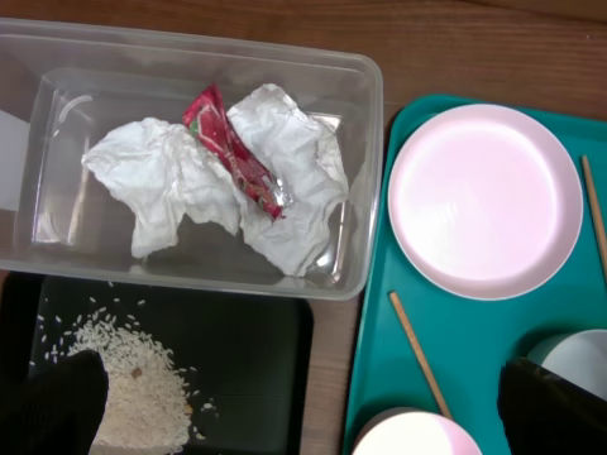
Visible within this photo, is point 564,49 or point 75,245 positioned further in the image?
point 564,49

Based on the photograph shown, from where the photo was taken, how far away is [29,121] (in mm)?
372

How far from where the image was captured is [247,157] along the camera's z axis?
37.2 cm

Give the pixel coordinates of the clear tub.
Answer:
[367,151]

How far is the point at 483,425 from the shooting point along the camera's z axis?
390 millimetres

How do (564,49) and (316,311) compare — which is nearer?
(316,311)

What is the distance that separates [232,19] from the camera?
422 millimetres

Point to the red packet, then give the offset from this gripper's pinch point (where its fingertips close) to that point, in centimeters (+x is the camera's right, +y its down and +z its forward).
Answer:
[235, 151], offset (-5.9, -10.2, 26.9)

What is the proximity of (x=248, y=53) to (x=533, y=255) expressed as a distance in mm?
324

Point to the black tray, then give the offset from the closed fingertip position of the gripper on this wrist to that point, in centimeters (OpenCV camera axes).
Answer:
[253, 367], offset (-4.7, 9.9, 29.4)

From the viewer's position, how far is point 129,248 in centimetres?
39.4

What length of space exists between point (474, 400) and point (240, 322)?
237mm

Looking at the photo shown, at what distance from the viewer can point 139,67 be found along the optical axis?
352 mm

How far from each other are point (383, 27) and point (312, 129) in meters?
0.144

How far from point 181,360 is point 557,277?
1.232ft

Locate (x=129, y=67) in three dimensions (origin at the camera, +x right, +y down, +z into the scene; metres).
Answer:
(-0.149, -0.137, 0.351)

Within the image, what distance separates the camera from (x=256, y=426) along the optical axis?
0.385m

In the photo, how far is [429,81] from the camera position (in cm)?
42.0

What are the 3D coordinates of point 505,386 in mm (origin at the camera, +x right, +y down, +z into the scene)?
(47, 37, 94)

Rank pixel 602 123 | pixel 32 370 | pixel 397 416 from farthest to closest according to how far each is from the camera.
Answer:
1. pixel 602 123
2. pixel 32 370
3. pixel 397 416
